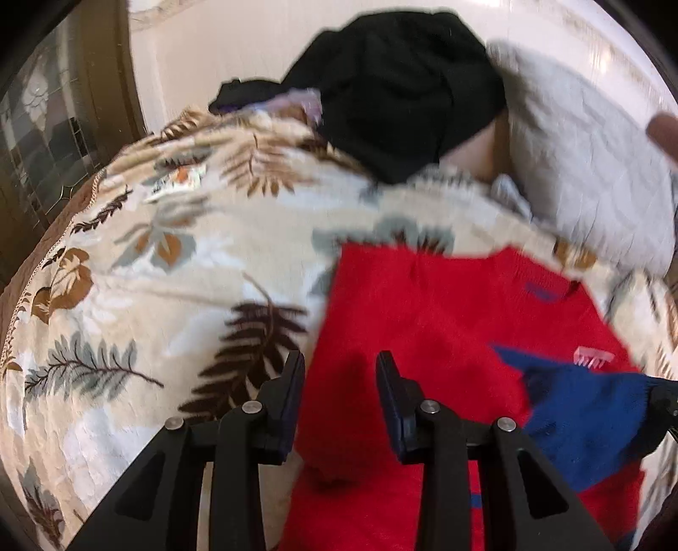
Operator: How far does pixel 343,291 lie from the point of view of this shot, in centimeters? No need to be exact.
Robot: 19 cm.
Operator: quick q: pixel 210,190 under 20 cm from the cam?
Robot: No.
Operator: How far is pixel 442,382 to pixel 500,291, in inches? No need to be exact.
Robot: 5 in.
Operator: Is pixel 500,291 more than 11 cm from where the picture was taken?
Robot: Yes.
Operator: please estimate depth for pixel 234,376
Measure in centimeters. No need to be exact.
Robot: 16 cm.
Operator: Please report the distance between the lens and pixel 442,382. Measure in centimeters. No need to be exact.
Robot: 15 cm.
